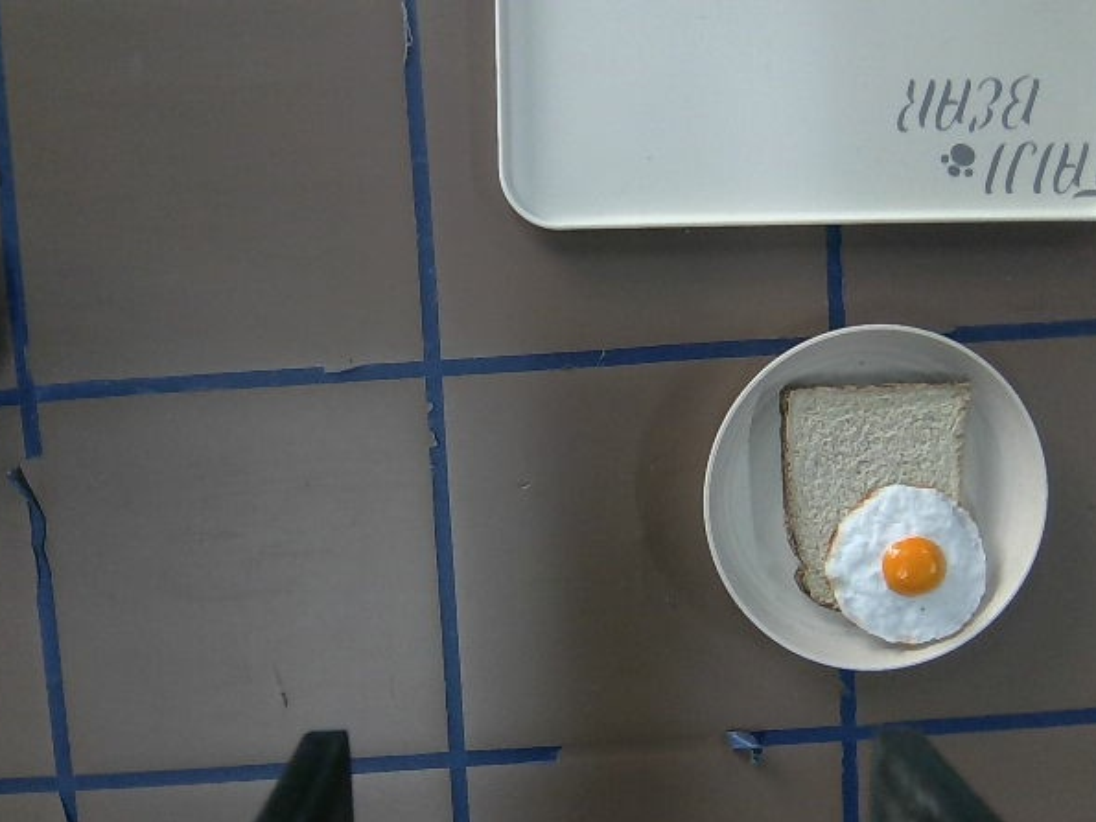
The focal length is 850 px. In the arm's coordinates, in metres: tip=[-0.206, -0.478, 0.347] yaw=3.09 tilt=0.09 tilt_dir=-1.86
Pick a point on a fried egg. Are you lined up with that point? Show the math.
Fried egg: at (907, 561)
Going straight down, the gripper lands at: (551, 525)
Error right in the image: about 0.200 m
Error up in the image: about -0.021 m
Image right, in the arm's axes = (cos(yaw), sin(yaw)) = (cos(3.09), sin(3.09)) = (-0.999, 0.052)
Image up, in the arm's axes = (-sin(yaw), cos(yaw)) = (-0.052, -0.999)
Move = error right * image right + error up * image up = 0.200 * (-0.999, 0.052) + (-0.021) * (-0.052, -0.999) = (-0.199, 0.031) m
New position = tip + move = (-0.206, -0.478) + (-0.199, 0.031) = (-0.405, -0.447) m
Distance to move = sqrt((-0.199)^2 + 0.031^2) = 0.201 m
Lined up (within 0.02 m)? 0.201 >= 0.02, so no
